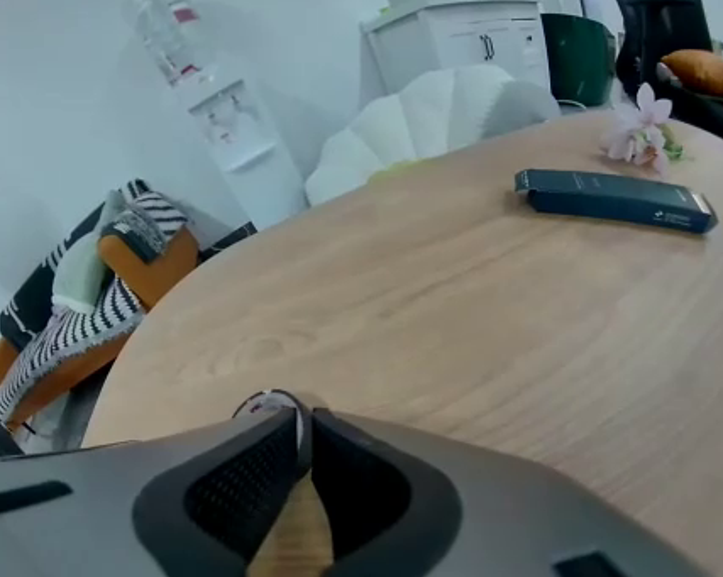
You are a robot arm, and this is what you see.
what is distance of pixel [88, 246] to the camera
(1) 10.6 inches (2) 16.0 inches (3) 7.1 inches (4) 24.0 inches
4
If you measured straight from pixel [337, 198] to pixel [88, 246] with a ruler, what would you get?
(1) 39.4 inches (2) 83.0 inches
1
So how far away from us is pixel [93, 185] in this picture?
(1) 31.4 inches (2) 14.4 inches
1
Which is the more distant of pixel [337, 198] and pixel [254, 283]?
(1) pixel [254, 283] (2) pixel [337, 198]
2
What's the camera's distance to pixel [129, 163]?
(1) 33.5 inches (2) 18.2 inches
1
